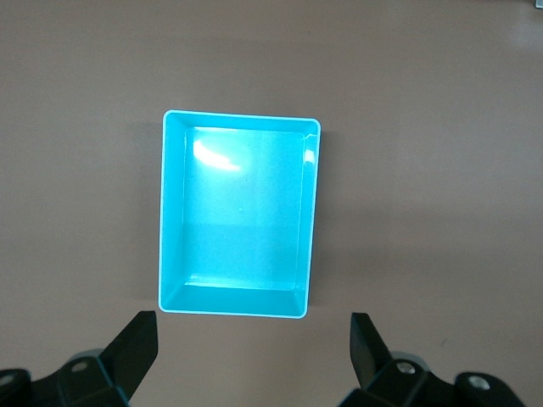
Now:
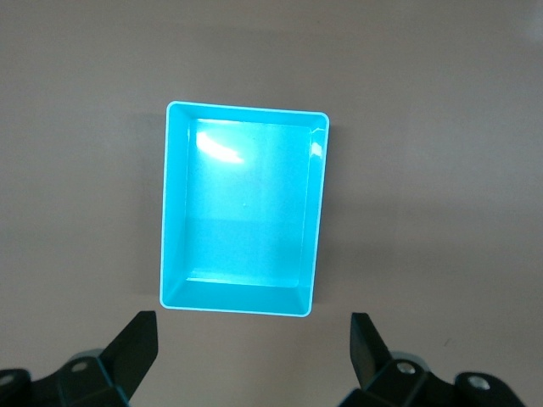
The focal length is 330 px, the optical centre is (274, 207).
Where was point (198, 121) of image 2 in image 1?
[195, 129]
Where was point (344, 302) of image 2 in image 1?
[341, 304]
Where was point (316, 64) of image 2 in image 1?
[307, 73]
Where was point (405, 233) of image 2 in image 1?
[398, 235]
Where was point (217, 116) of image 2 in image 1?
[213, 124]
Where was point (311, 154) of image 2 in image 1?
[305, 160]
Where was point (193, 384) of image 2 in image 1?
[193, 388]
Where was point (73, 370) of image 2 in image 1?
on the gripper
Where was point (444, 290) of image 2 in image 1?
[438, 291]
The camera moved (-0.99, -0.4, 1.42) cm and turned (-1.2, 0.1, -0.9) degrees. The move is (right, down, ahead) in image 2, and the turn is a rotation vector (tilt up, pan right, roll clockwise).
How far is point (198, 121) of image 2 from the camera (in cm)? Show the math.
Match in image 1: (195, 129)
Lens distortion: small
With the camera's turn undone = (195, 129) rotated by (1.2, -0.1, 0.9) degrees = (195, 120)
Disparity in x = 195 - 198 = -3 px, too small to triangulate
Estimated depth ≈ 58.3 cm
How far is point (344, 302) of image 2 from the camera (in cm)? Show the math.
Match in image 1: (341, 304)
Lens distortion: small
With the camera's turn undone = (341, 304) rotated by (1.2, -0.1, 0.9) degrees = (339, 298)
Disparity in x = 339 - 344 = -5 px, too small to triangulate
Estimated depth ≈ 63.4 cm
